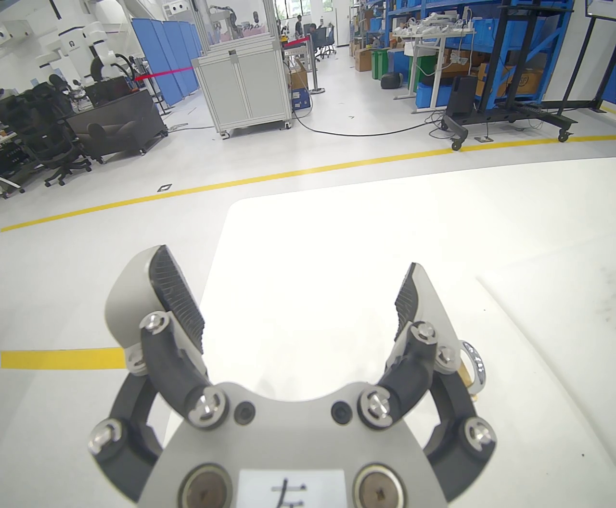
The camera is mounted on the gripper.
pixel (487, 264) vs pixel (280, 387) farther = pixel (487, 264)
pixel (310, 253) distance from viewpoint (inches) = 13
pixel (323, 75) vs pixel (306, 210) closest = pixel (306, 210)
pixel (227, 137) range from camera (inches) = 113
